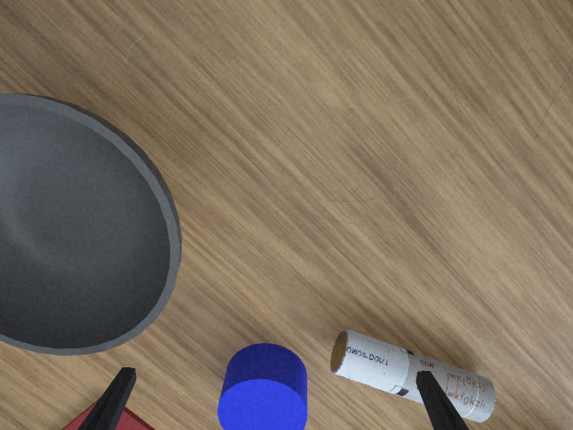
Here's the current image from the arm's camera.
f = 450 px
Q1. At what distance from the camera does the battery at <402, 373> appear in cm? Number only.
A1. 17.4

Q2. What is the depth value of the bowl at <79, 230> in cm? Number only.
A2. 17.1

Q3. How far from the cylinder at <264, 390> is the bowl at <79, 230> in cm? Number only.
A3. 9.4

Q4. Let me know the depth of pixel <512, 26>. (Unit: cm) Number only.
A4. 14.3

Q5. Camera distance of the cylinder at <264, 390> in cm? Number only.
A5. 17.4

